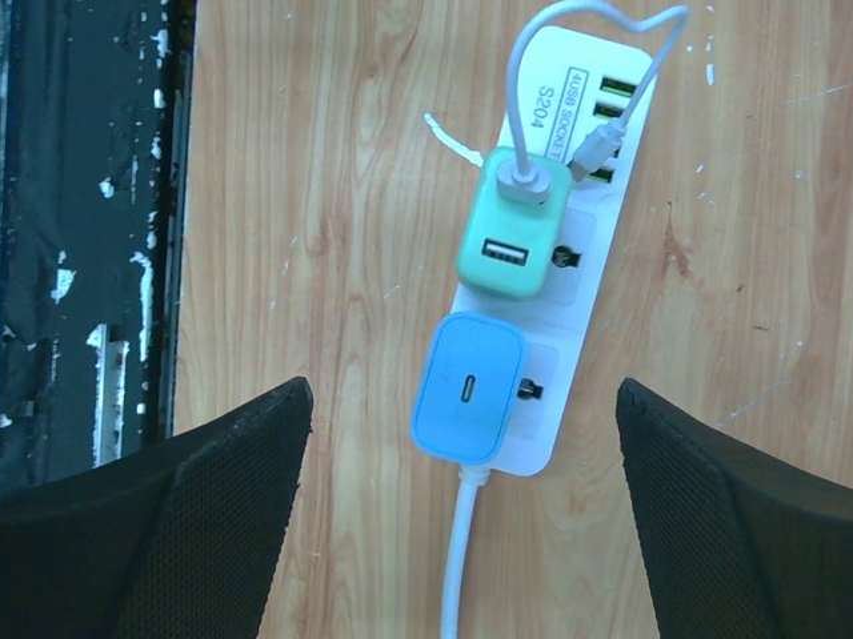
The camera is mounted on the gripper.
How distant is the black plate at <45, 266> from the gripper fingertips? 202 mm
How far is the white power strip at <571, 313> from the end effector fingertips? 70 mm
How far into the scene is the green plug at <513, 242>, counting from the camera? 159 mm
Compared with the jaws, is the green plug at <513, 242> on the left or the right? right
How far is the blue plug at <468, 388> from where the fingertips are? 14 mm
